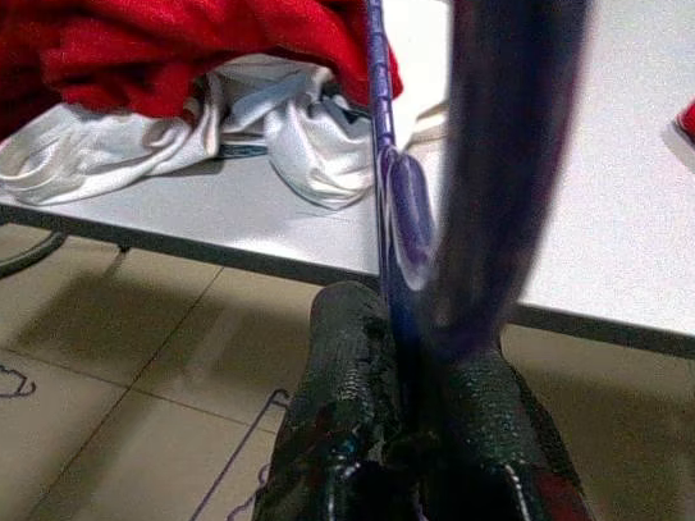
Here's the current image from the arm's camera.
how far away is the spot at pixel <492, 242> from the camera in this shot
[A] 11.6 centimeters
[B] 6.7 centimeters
B
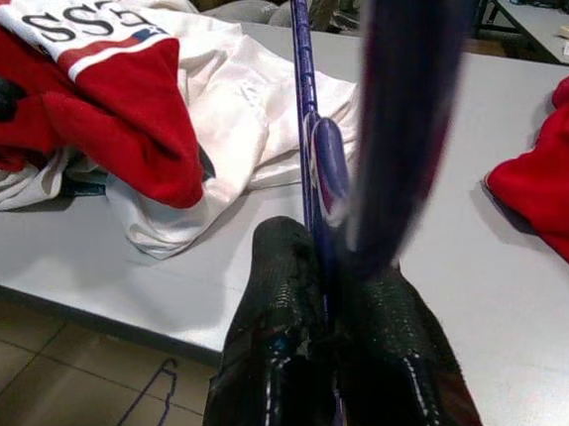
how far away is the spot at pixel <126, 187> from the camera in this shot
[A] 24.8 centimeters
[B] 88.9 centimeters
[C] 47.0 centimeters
A
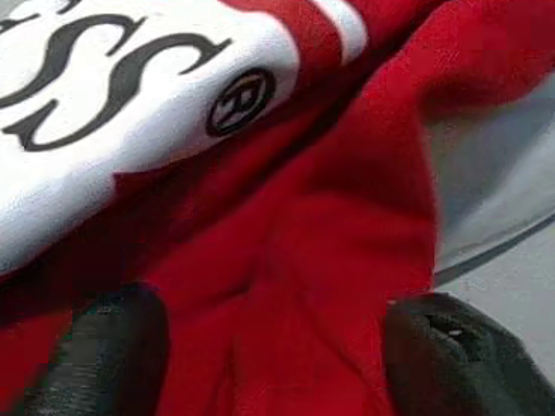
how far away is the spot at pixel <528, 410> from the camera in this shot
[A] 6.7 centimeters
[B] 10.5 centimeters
A
